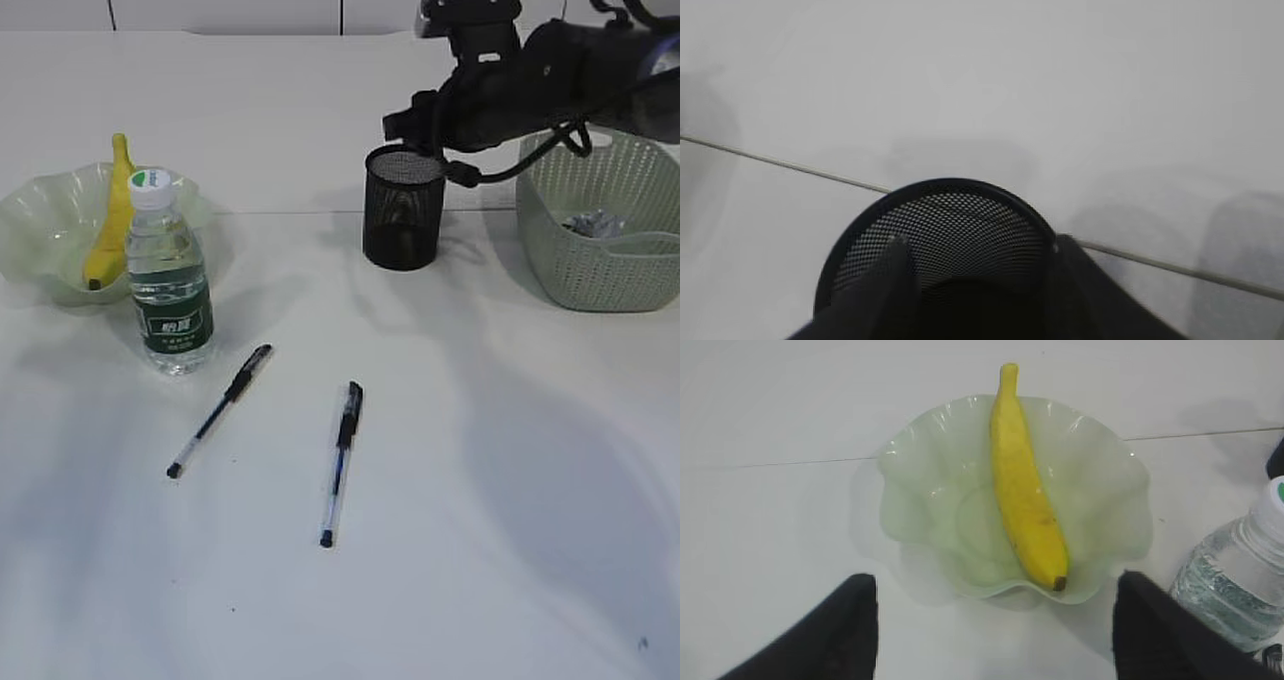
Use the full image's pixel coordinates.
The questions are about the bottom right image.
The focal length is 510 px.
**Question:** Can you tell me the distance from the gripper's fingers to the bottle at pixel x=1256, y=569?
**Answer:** 19.1 cm

